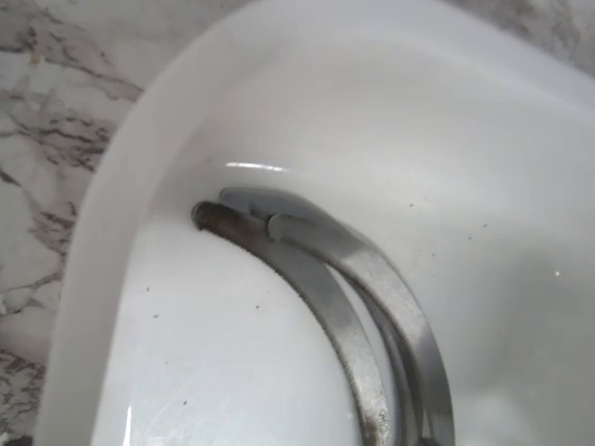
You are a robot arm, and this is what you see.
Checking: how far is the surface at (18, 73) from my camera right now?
9.6 cm

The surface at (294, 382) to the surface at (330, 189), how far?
6.9 cm

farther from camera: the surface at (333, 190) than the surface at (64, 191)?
yes

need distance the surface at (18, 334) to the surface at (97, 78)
8.0 cm

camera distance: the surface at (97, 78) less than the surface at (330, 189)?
yes

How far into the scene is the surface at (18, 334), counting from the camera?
10.1 cm

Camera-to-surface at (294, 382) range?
14.5 cm

